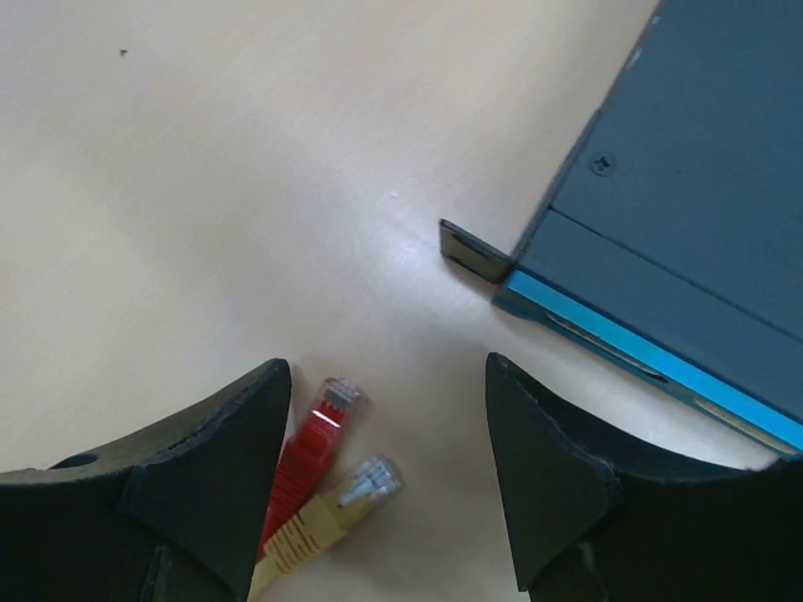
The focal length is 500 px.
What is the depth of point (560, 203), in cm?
11.3
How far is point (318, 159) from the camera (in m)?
0.165
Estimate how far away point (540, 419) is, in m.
0.094
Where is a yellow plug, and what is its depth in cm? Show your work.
Location: (321, 523)
Endpoints: (304, 507), (331, 545)
Size in the image = √((331 − 304)² + (545 − 507)²) = 47 px
True size ≈ 1.3 cm
Distance = focal length × true size ÷ size in the image = 500 × 1.3 ÷ 47 = 13.8 cm
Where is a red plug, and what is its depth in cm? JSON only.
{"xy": [310, 452], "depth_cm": 15.0}
